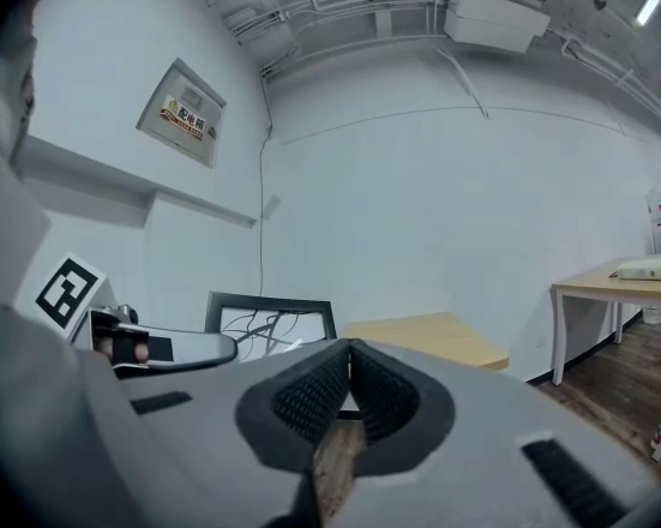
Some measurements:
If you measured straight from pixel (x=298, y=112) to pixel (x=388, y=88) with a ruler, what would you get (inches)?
30.7 in
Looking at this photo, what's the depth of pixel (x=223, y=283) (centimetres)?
100.7 cm
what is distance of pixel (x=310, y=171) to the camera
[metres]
1.208 m
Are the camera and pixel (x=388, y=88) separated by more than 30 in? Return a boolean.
true
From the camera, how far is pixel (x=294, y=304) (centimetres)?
22.9 cm
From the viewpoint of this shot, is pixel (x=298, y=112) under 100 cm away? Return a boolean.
false
